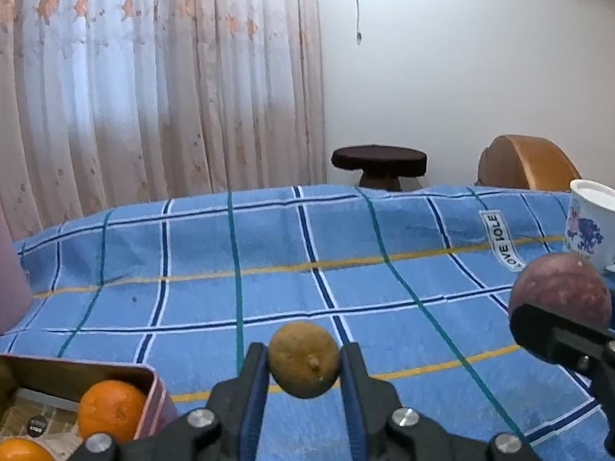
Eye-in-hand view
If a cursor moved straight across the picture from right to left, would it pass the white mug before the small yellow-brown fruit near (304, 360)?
yes
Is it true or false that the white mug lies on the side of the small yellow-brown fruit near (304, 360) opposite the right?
false
